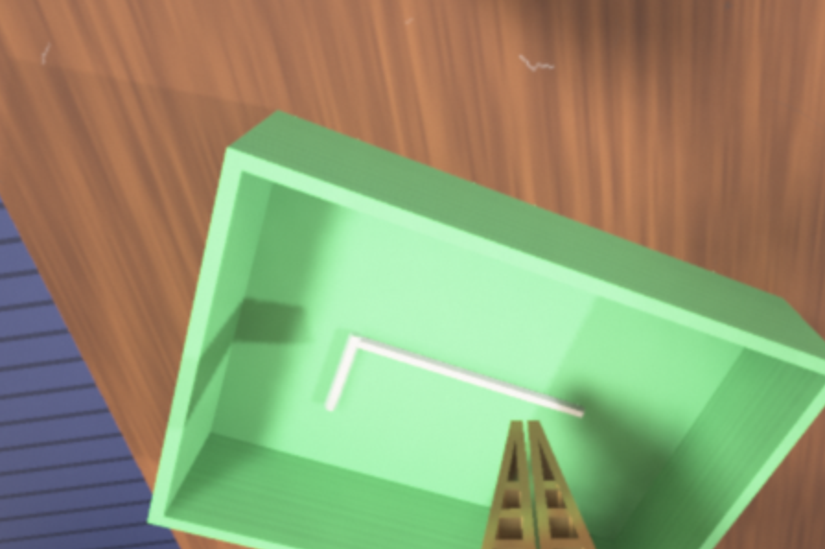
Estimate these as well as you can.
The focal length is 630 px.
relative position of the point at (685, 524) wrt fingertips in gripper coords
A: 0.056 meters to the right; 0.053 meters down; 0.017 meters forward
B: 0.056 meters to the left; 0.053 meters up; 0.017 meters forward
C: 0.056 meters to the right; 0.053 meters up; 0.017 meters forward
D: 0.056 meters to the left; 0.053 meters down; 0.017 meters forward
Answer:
A
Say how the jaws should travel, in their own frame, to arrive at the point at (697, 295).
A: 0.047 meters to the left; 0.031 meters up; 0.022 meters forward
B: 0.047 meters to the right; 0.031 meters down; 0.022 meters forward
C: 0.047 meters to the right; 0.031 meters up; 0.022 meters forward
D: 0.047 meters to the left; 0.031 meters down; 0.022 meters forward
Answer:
C
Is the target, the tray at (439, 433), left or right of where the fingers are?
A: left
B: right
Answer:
A
